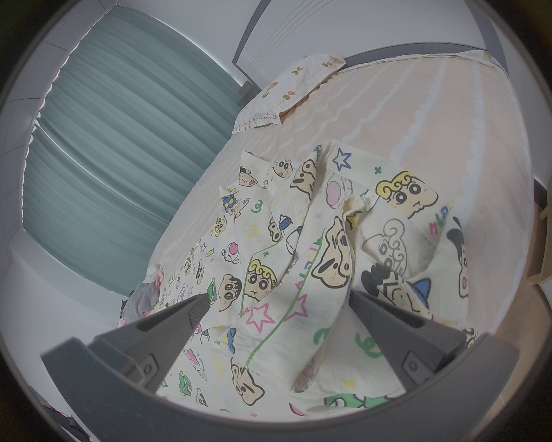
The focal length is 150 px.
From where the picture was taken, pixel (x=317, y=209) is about 6.2 inches away.
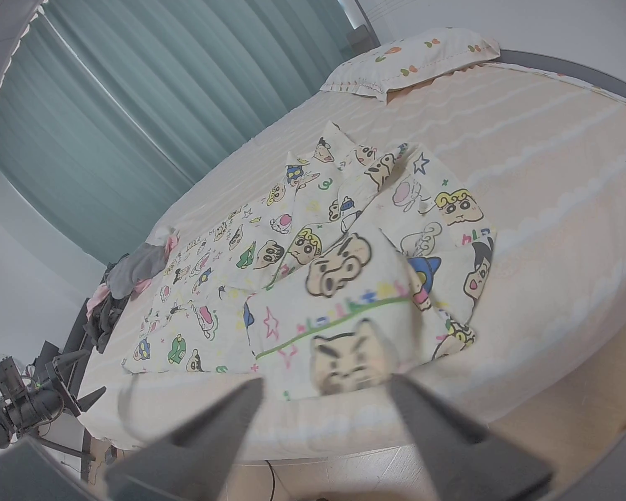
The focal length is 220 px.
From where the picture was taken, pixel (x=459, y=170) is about 7.9 inches away.
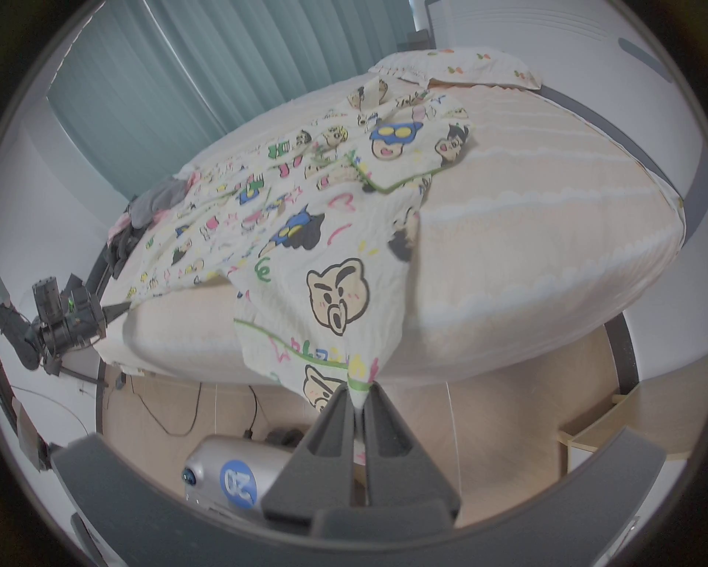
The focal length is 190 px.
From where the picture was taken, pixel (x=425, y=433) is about 14.9 inches away.
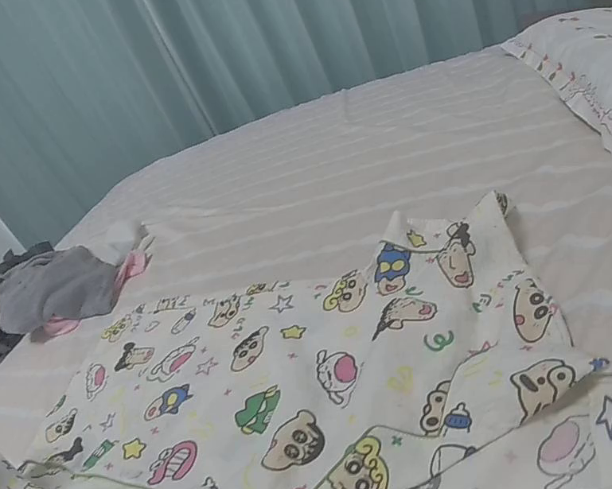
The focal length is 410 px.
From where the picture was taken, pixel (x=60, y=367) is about 22.8 inches away.
